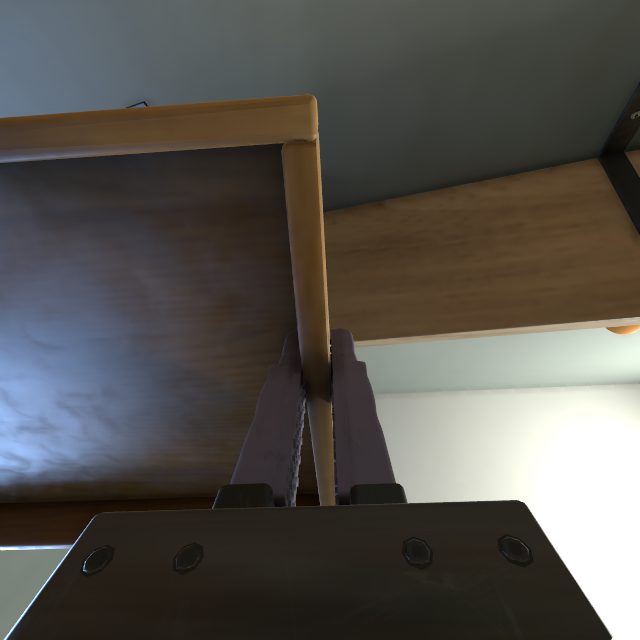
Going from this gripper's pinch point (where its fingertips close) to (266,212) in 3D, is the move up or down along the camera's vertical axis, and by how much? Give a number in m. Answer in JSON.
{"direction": "up", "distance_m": 0.060}

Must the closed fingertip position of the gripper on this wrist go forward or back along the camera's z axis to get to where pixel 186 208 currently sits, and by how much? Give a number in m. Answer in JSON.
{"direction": "back", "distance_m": 0.034}

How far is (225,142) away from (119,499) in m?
0.343

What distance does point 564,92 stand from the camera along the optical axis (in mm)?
292

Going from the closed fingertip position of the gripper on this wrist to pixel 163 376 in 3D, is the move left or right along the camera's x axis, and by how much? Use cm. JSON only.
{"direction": "left", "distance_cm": 9.9}

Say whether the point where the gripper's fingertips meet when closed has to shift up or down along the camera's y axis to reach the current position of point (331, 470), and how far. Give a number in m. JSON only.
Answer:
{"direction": "down", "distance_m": 0.066}

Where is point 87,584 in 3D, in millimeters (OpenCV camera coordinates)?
(-36, 41, 47)

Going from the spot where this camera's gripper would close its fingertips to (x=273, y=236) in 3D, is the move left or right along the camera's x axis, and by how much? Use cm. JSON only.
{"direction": "left", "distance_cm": 2.1}

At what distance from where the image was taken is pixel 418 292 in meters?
0.342

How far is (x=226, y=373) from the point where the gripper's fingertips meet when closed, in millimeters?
67

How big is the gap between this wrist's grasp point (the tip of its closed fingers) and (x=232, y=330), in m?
0.050

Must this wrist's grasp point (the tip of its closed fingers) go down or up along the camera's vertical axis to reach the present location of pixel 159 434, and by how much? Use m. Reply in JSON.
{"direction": "down", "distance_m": 0.073}

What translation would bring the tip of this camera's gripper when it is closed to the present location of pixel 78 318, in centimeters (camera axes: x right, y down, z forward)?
(-13.2, -1.4, 0.1)

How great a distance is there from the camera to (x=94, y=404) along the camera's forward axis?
8.30 inches

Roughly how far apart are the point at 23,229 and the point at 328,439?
16.9 cm

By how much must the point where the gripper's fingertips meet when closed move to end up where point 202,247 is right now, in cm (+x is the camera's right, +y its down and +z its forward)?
(-5.5, -4.7, -2.3)

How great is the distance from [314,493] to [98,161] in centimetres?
29.0

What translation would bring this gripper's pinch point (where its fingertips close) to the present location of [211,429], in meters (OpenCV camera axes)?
(-0.080, 0.068, 0.060)

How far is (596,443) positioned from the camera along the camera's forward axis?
1.213 meters

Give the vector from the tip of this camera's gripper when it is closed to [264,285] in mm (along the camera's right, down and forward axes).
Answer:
(-28, -30, -11)
